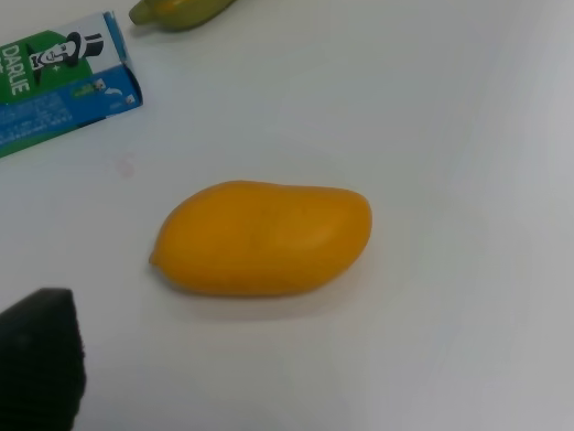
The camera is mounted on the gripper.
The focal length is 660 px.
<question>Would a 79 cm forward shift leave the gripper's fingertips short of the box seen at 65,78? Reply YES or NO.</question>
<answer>NO</answer>
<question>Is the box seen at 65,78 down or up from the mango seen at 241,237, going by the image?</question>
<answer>up</answer>
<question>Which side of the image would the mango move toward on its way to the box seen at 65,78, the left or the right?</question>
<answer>left</answer>
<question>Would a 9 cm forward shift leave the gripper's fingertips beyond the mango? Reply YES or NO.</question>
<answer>NO</answer>
